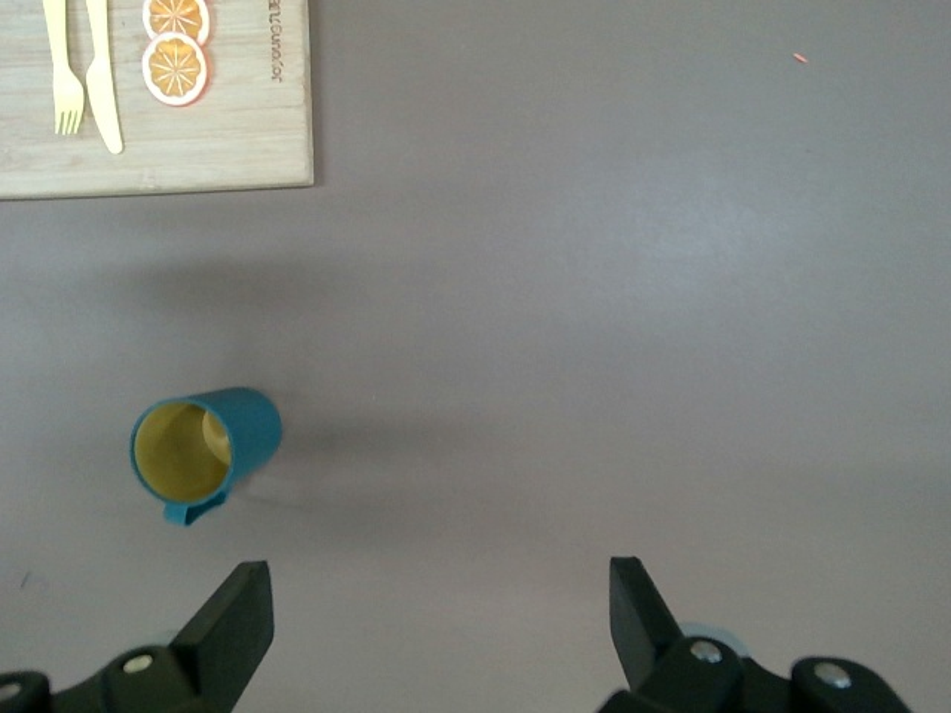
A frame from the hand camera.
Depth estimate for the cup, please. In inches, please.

19.7 inches

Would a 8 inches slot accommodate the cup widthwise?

yes

